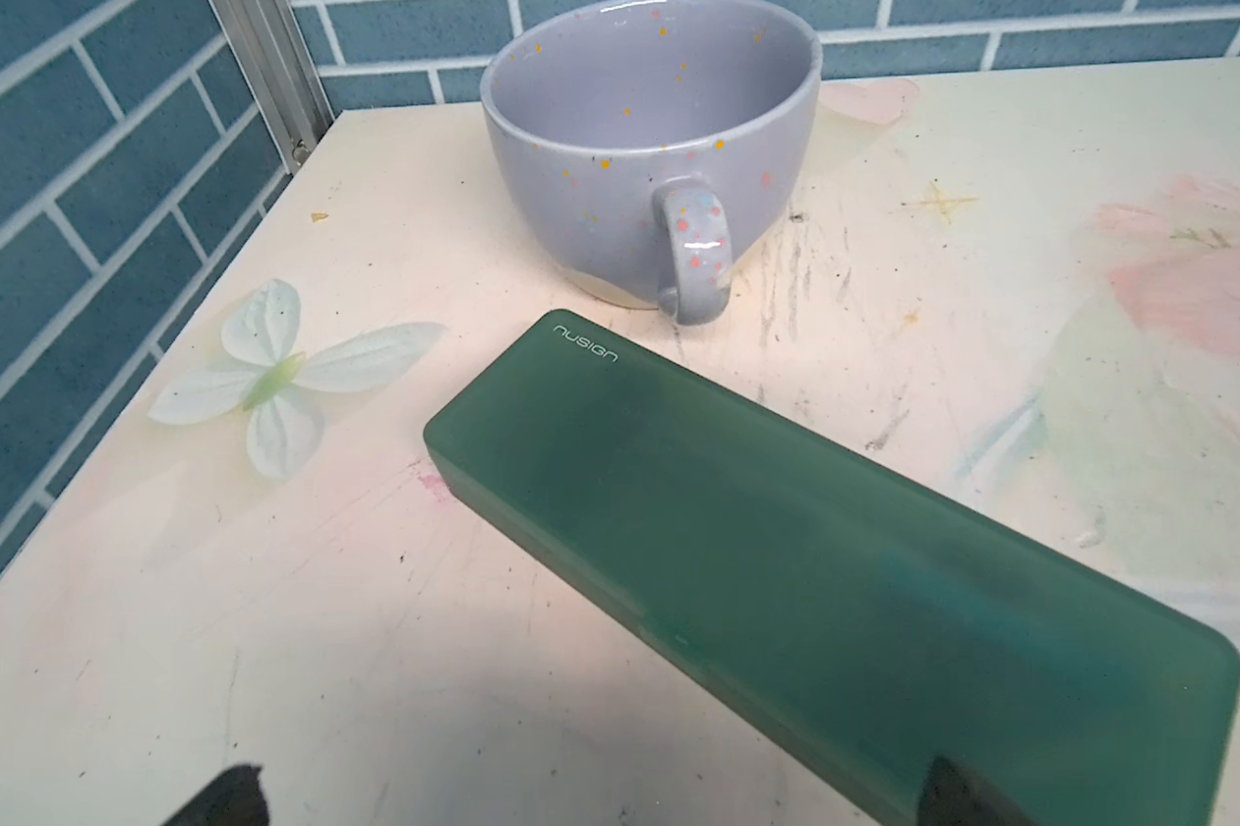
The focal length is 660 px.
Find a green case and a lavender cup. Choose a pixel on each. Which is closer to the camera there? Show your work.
Green case: pixel (793, 558), depth ≈ 17.6 cm
Lavender cup: pixel (565, 201), depth ≈ 22.4 cm
Comparison: 17.6 < 22.4
Closer to the camera: green case
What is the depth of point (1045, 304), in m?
0.236
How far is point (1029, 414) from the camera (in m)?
0.207
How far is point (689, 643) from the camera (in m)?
0.165
